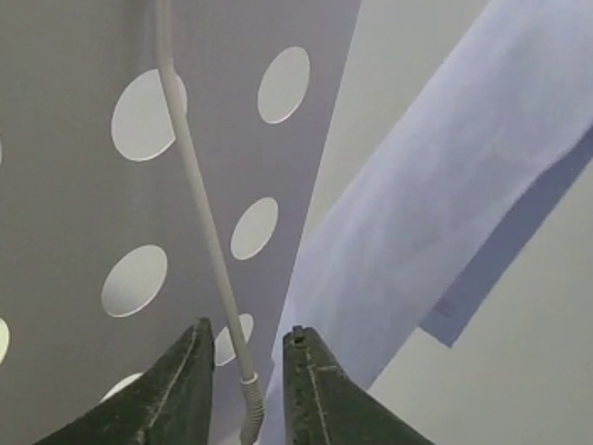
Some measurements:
Am I to the right of the plate at [41, 66], meaning I should slide left? (yes/no)
Answer:
Yes
